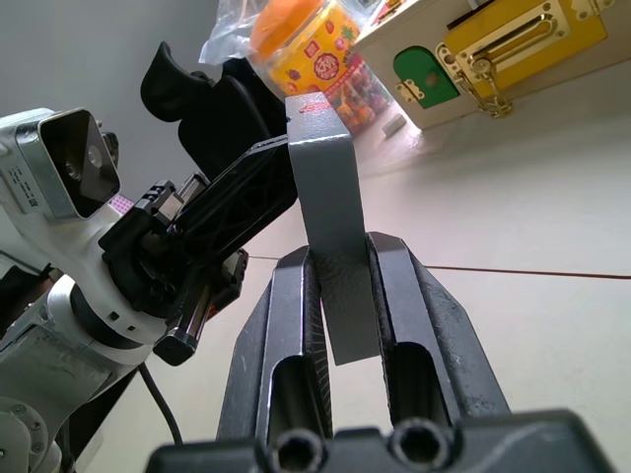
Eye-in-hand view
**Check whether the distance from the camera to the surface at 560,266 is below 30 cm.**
yes

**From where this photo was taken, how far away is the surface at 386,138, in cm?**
approx. 50.1 cm

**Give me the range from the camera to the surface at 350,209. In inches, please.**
approx. 3.8 in

